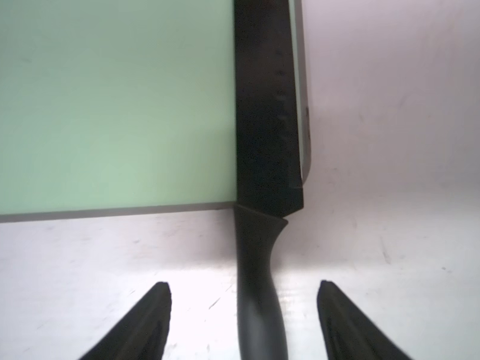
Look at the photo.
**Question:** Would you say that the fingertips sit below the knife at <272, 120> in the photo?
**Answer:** Yes.

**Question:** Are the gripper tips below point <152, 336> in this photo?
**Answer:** No.

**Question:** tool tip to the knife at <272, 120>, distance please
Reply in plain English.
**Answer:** The Euclidean distance from the gripper fingertips to the knife at <272, 120> is 100 mm.

